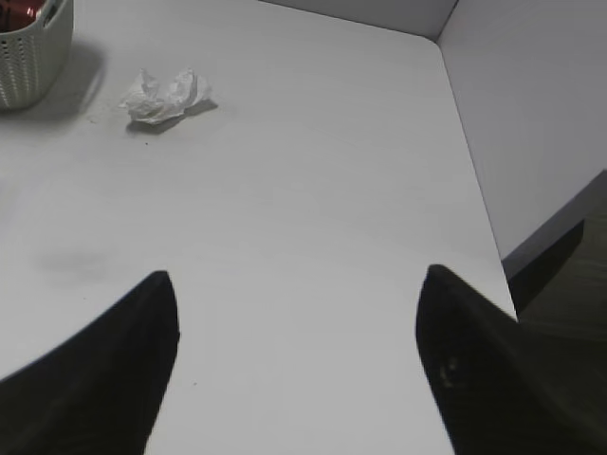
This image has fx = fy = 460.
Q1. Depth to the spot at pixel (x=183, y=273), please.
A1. 36.6 centimetres

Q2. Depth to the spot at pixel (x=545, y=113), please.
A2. 40.0 centimetres

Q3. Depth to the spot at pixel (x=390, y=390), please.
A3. 34.2 centimetres

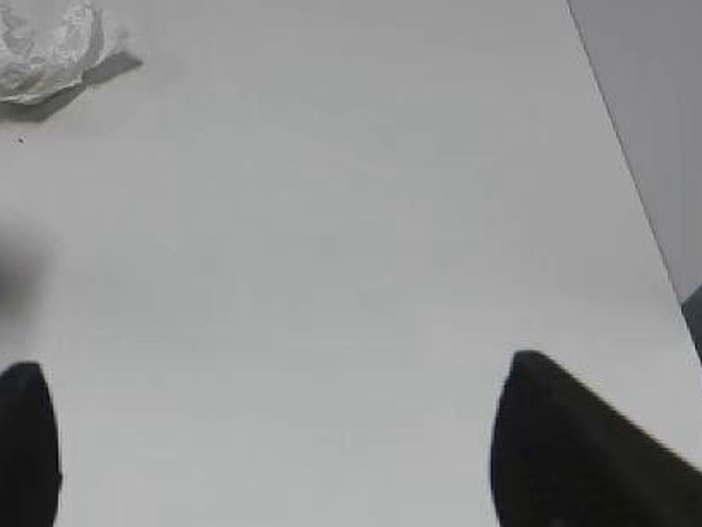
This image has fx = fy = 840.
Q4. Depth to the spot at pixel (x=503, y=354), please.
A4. 40.5 centimetres

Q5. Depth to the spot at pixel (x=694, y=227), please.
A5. 43.5 centimetres

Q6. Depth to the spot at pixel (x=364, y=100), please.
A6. 49.1 centimetres

